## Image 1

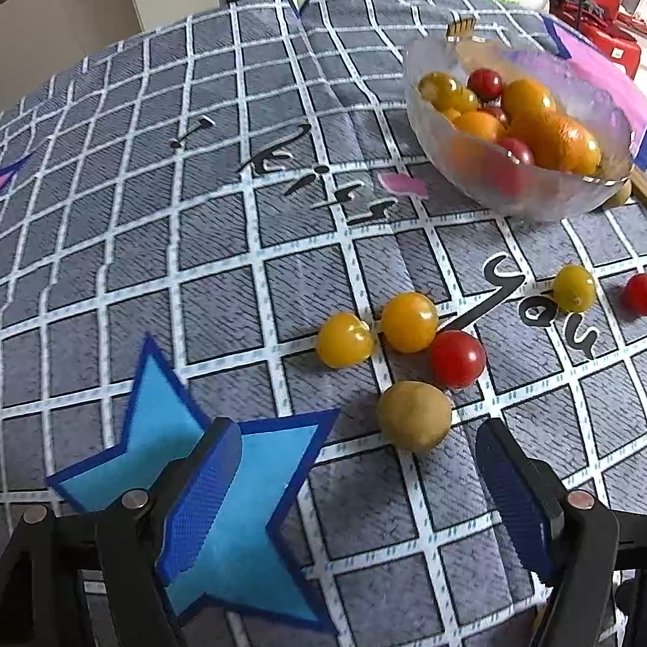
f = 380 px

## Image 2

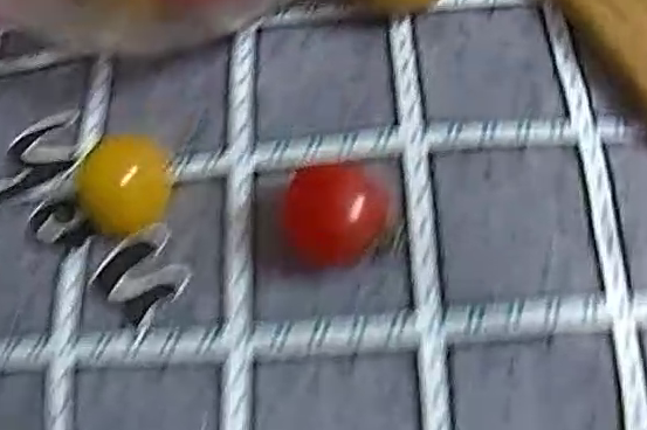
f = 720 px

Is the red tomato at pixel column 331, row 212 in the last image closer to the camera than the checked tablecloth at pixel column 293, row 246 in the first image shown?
Yes.

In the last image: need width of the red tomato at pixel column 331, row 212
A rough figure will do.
About 2 cm.

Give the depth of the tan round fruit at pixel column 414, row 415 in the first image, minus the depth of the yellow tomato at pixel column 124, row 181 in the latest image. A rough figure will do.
-3 cm.

